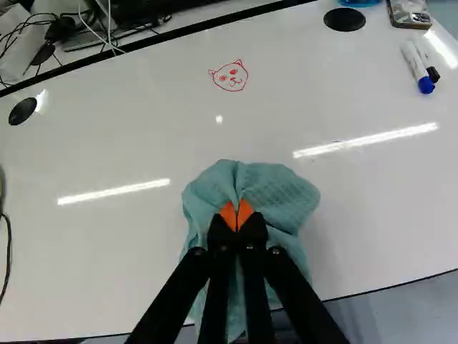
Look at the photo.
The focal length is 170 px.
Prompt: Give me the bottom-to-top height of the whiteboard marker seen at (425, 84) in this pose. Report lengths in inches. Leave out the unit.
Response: 0.7

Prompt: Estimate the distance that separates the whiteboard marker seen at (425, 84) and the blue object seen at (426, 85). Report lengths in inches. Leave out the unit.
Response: 0.1

